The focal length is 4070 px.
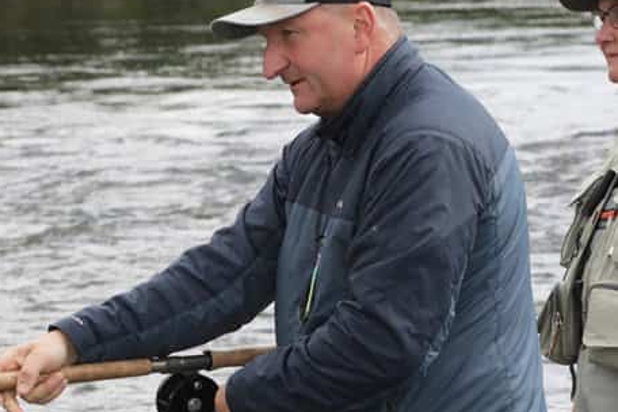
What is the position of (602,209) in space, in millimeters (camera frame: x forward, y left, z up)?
(7645, -552, -6)

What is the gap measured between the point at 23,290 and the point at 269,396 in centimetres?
1441

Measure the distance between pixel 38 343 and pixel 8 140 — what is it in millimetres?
26639

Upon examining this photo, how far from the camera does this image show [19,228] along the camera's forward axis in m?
24.8

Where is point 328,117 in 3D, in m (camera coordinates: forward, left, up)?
(6.62, -0.03, 0.14)

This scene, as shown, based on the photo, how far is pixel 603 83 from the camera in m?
41.0

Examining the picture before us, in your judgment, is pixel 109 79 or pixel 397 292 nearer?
pixel 397 292

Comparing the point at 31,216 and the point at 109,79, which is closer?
the point at 31,216

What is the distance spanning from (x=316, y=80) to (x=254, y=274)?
75 centimetres

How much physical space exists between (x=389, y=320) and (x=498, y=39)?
159 ft

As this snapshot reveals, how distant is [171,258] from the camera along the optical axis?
2279cm

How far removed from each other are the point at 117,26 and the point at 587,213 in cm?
5626

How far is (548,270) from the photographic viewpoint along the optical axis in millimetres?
21249

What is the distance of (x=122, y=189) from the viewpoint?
28006mm

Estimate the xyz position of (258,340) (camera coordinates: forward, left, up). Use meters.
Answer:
(18.30, 0.23, -0.61)

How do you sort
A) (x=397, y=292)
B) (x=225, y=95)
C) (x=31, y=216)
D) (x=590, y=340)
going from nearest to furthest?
(x=397, y=292) < (x=590, y=340) < (x=31, y=216) < (x=225, y=95)

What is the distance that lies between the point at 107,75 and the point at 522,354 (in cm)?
3892

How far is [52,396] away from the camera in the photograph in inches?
279

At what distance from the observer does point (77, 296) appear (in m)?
20.5

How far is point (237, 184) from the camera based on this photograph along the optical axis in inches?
1102

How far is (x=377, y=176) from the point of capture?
6370mm

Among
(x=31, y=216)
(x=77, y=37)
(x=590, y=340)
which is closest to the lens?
(x=590, y=340)

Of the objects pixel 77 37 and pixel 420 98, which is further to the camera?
pixel 77 37
